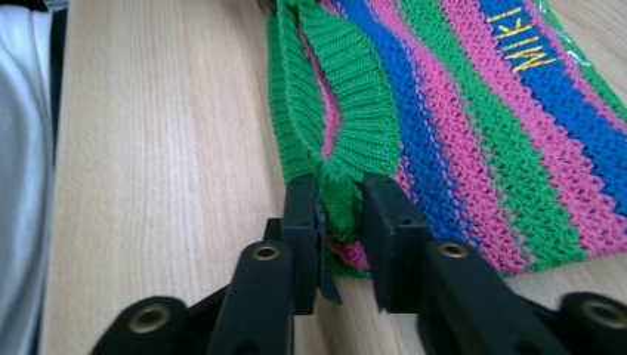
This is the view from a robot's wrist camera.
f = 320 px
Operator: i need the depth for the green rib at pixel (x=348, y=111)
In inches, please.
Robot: Around 5.0 inches.
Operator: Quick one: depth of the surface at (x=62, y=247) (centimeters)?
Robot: Around 11.9 centimeters.
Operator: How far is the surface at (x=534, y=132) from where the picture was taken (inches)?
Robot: Around 4.4 inches.
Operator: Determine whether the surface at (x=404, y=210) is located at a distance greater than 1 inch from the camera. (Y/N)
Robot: Y.
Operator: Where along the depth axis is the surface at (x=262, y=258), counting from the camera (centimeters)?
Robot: Around 6.7 centimeters.
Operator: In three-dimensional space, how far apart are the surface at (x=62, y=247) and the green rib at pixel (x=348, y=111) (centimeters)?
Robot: Around 12.0 centimeters.
